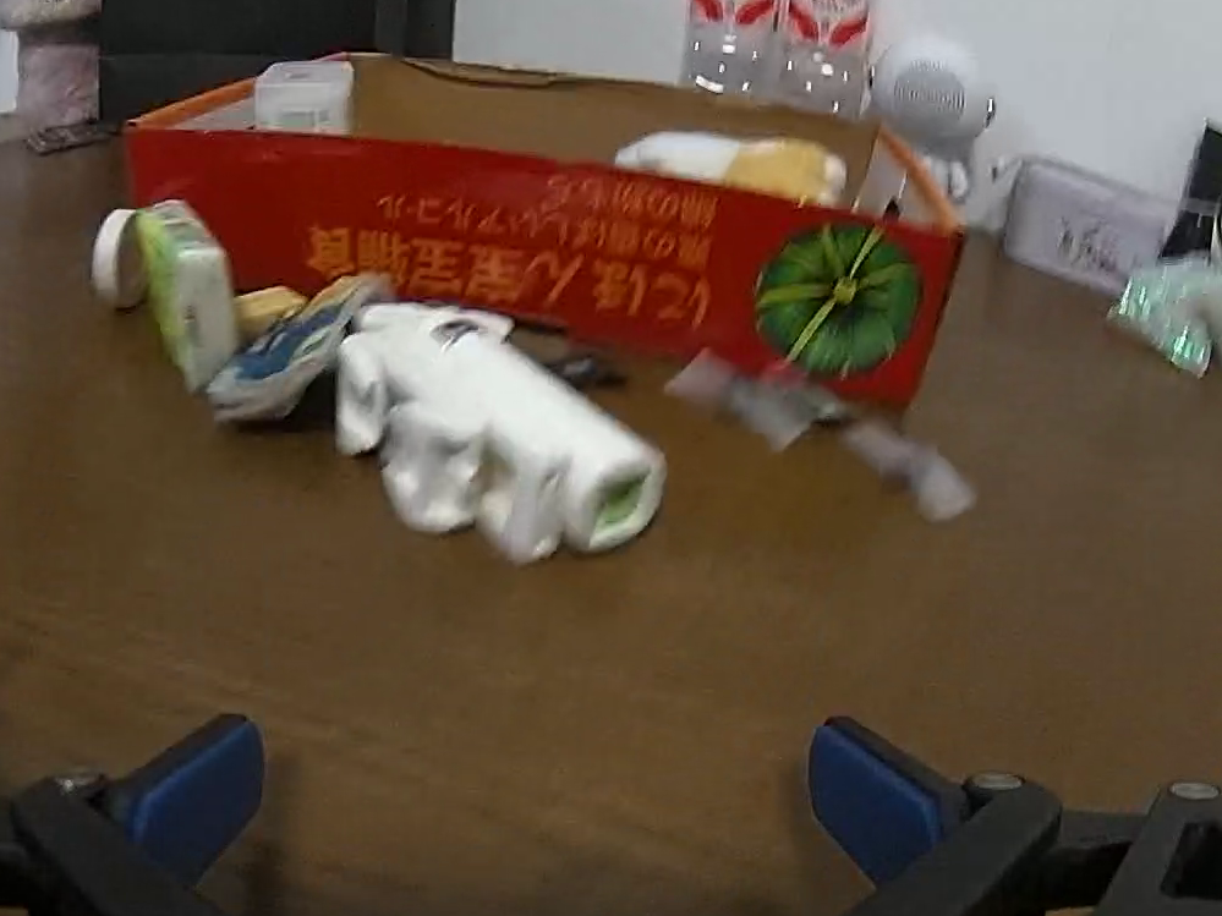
**Question:** Hey, can you tell me if the white plastic toy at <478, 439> is narrower than 100 mm? (yes/no)
**Answer:** Yes.

**Question:** To land on the white plastic toy, should the red cardboard box at <478, 185> move up or down on screen?
**Answer:** down

